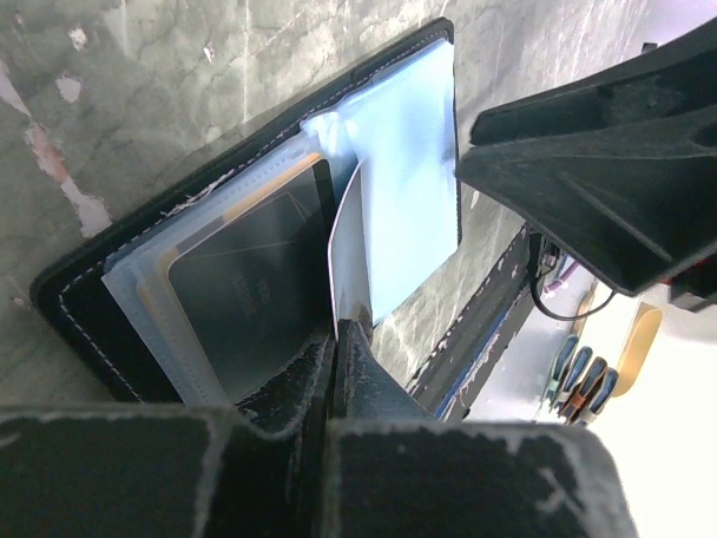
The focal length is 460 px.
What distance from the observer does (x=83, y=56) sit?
8.2cm

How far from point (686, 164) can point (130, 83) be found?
0.15 metres

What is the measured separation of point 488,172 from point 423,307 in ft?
0.30

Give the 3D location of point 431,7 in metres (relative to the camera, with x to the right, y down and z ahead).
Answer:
(0.026, -0.092, 0.163)

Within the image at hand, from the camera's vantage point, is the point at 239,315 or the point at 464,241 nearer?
the point at 239,315

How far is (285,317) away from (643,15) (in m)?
0.53

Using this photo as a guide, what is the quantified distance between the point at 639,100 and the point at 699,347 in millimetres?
998

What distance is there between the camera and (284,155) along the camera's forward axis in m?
0.12

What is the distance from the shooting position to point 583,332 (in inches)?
32.68

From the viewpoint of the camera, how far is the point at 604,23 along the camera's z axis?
353 millimetres

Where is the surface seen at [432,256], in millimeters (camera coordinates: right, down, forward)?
(33, -6, 209)

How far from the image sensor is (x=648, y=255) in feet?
0.53

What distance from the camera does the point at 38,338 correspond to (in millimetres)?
90

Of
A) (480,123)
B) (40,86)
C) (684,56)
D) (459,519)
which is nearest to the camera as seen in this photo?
(459,519)

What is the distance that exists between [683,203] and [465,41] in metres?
0.10

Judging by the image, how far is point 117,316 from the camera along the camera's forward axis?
93mm

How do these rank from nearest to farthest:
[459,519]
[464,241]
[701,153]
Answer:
[459,519] < [701,153] < [464,241]

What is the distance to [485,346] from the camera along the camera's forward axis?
341 mm

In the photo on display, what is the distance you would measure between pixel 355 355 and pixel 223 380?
37 mm

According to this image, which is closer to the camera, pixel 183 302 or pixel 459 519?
pixel 459 519

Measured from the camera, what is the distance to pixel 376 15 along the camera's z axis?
0.14 metres

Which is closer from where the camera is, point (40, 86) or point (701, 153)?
point (40, 86)

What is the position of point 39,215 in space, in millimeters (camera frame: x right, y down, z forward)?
(-58, -10, 84)
